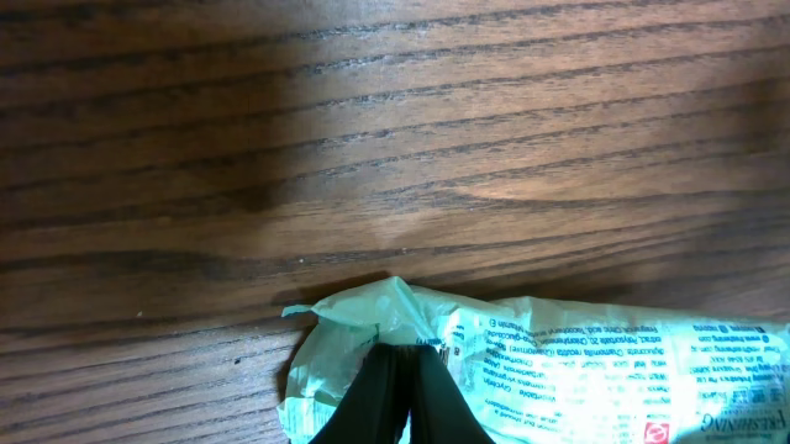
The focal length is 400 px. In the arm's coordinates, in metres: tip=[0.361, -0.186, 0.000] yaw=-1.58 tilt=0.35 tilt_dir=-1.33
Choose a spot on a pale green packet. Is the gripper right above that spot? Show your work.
Pale green packet: pixel (577, 371)
Where the gripper would land: (378, 337)
Gap right in the picture ≈ 0.041 m
Gap up in the picture ≈ 0.000 m
Picture right, in the arm's axes = (cos(yaw), sin(yaw)) = (cos(-1.58), sin(-1.58)) = (-0.009, -1.000)
Picture up, in the arm's axes = (-sin(yaw), cos(yaw)) = (1.000, -0.009)
Move = gap right × picture right + gap up × picture up = 0.041 × (-0.009, -1.000) + 0.000 × (1.000, -0.009) = (0.000, -0.041) m
New position = tip + move = (0.361, -0.186) + (0.000, -0.041) = (0.361, -0.227) m
Distance to move = √(0.000² + (-0.041)²) = 0.041 m
Lined up (within 0.02 m)? 0.041 ≥ 0.02, so no
